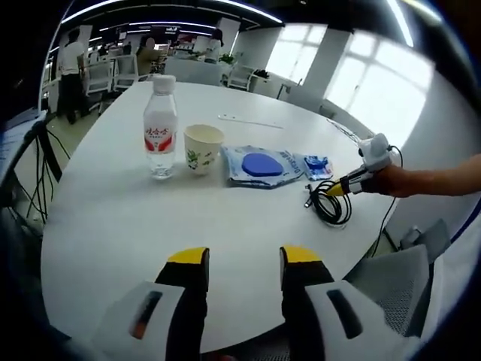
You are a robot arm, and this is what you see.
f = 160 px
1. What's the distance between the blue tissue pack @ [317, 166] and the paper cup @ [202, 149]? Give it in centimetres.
35
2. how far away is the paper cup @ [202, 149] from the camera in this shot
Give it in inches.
10
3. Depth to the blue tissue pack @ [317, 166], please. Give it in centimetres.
45
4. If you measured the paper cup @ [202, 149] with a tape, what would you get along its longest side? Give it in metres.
0.10
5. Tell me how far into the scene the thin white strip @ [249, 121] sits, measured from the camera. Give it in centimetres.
59
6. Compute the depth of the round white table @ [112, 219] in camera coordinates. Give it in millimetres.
172
